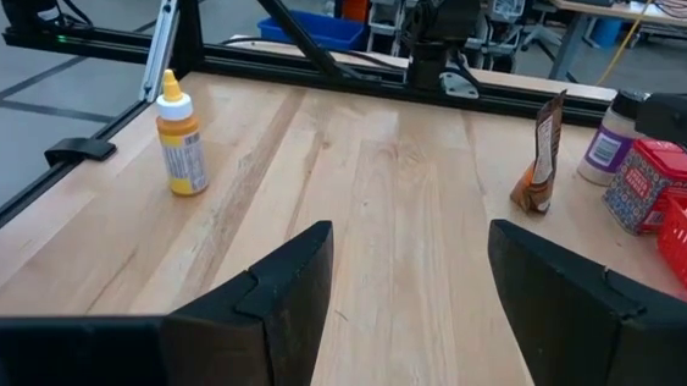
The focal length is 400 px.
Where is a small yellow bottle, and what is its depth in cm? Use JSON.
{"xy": [176, 122], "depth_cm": 33.5}
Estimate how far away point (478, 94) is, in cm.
61.6
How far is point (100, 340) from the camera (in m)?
0.035
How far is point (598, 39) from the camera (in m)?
3.874
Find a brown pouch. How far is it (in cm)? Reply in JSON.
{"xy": [531, 194], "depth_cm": 40.2}
